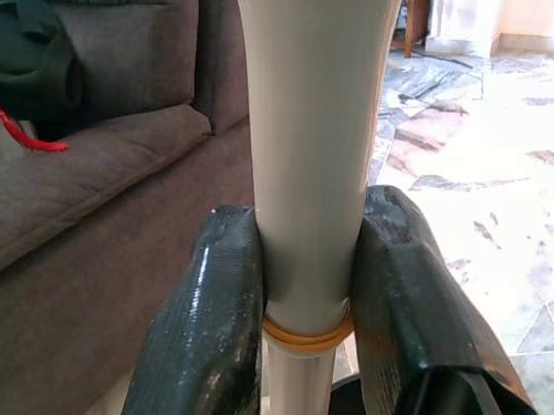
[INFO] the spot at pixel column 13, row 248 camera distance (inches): 22.6
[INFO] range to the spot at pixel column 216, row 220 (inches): 3.4
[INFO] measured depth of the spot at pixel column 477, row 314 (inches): 2.5
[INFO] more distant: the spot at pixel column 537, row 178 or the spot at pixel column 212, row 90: spot at pixel column 537, row 178
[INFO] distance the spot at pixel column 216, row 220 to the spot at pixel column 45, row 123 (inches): 30.6
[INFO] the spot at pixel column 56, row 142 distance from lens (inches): 28.3
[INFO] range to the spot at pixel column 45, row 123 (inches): 29.6
